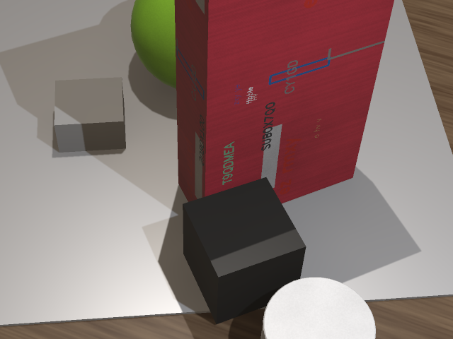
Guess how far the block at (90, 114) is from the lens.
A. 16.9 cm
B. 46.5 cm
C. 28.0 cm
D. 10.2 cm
B.
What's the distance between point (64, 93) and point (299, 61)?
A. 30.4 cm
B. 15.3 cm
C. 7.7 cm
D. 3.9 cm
B.
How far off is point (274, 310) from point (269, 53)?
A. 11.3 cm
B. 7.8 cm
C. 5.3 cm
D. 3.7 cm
A.
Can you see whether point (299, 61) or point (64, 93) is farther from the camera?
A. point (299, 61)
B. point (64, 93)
B.
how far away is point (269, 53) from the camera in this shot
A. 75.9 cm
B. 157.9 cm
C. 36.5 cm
C.
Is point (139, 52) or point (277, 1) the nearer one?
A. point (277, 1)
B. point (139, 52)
A.
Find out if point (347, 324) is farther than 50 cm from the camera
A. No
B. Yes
A.
